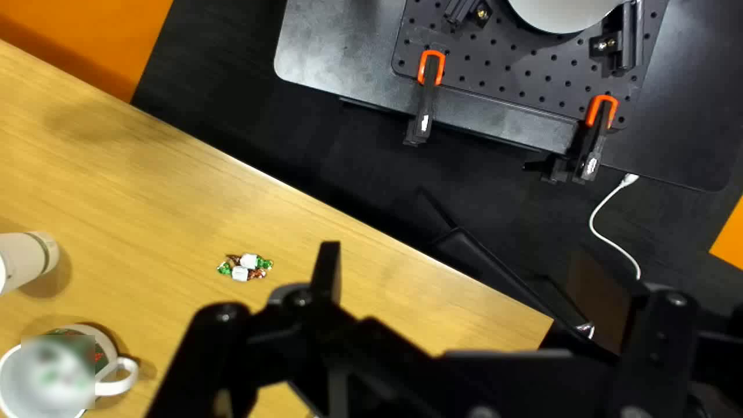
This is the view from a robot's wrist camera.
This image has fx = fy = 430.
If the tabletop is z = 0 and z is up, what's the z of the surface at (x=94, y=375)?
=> It's 8.3 cm up.
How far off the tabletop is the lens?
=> It's 59.4 cm up.
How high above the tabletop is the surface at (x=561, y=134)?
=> It's 0.0 cm up.
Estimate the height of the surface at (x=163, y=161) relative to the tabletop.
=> It's 0.0 cm up.
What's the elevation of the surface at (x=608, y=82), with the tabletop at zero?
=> Its height is 1.9 cm.
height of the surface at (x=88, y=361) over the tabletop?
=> It's 8.4 cm up.
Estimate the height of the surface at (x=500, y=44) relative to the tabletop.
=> It's 1.7 cm up.
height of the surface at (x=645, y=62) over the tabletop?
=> It's 1.9 cm up.
